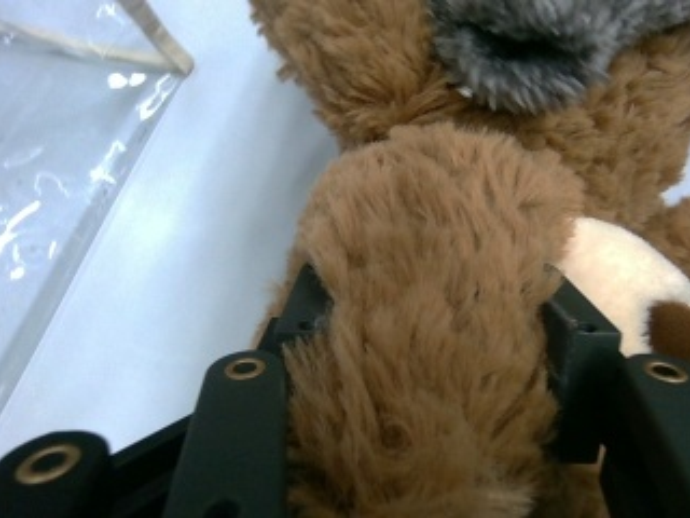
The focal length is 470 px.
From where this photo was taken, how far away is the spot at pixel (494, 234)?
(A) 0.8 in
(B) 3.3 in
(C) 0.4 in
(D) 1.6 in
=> B
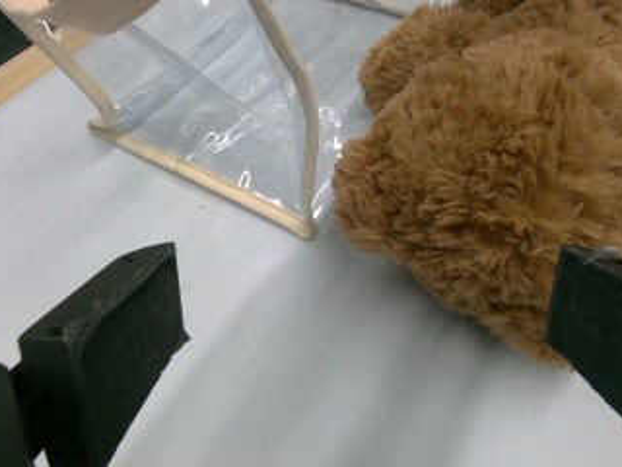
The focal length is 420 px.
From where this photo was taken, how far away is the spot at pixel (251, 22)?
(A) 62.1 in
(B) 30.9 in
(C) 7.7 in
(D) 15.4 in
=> D
